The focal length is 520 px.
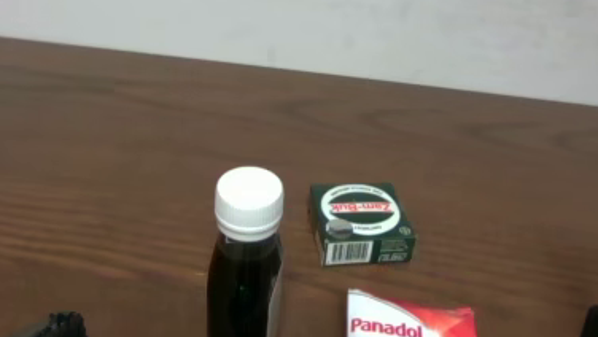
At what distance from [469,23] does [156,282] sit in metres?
0.426

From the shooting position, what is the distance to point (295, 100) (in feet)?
1.797

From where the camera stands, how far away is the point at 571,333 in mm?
315

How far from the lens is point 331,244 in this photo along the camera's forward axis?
0.338 metres

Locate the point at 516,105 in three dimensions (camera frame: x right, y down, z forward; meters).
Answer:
(0.251, -0.073, 0.584)

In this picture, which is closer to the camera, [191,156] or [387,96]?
[191,156]

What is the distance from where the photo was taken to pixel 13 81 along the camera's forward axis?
1.763 ft

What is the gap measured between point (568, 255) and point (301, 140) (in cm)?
24.2

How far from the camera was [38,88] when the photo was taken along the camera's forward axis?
532 mm

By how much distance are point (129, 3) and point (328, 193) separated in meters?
0.368

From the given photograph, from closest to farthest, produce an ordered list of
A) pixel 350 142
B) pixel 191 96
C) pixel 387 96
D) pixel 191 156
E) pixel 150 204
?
pixel 150 204
pixel 191 156
pixel 350 142
pixel 191 96
pixel 387 96

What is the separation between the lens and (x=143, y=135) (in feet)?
1.535

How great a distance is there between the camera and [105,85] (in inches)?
21.52

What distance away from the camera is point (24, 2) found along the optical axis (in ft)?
1.977

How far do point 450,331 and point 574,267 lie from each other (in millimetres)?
153

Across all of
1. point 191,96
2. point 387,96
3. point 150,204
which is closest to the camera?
point 150,204

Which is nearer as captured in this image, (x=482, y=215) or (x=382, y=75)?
(x=482, y=215)

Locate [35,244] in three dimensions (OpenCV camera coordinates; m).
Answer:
(-0.171, 0.049, 0.345)

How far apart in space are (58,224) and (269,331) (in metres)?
0.186

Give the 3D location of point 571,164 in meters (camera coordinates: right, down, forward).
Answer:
(0.263, -0.004, 0.484)

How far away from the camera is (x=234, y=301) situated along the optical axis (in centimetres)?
23.9

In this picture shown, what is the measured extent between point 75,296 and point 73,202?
0.307 ft

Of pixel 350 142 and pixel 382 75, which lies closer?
pixel 350 142
